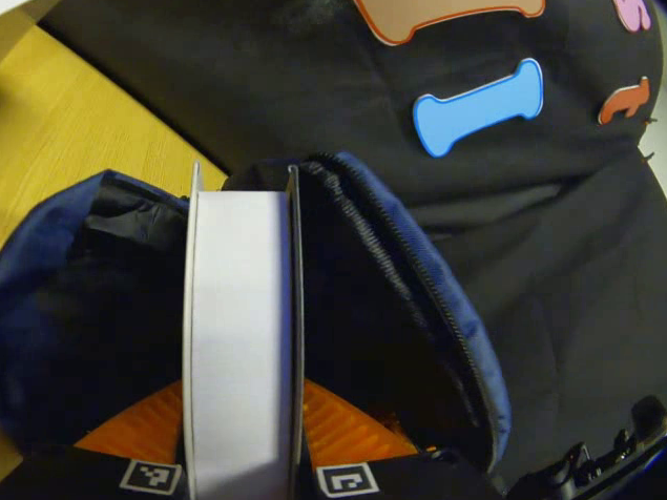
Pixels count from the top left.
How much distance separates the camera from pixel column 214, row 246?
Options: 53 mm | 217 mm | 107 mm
107 mm

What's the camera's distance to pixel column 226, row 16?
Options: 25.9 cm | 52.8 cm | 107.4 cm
25.9 cm

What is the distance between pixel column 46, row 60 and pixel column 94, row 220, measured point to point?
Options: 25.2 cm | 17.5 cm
25.2 cm

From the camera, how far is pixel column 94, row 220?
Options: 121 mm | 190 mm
190 mm

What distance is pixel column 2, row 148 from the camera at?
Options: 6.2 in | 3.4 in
6.2 in

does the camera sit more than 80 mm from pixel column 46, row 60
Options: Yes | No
Yes

